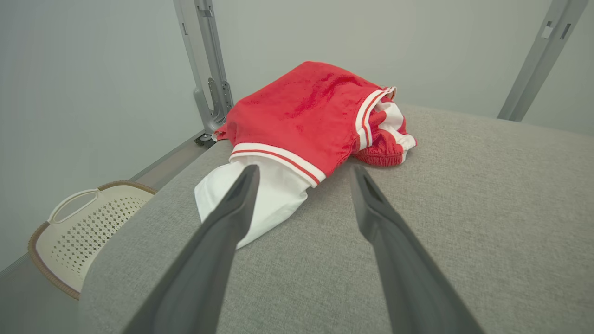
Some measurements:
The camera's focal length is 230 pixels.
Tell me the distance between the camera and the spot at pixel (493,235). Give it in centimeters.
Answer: 19 cm
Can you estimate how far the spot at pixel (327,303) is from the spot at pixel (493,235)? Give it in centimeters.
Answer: 15 cm
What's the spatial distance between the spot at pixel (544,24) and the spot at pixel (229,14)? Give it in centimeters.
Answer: 82 cm
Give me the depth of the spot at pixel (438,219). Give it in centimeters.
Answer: 20 cm
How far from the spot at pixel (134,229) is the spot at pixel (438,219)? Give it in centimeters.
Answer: 29 cm
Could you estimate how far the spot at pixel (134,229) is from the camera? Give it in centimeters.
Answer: 23 cm
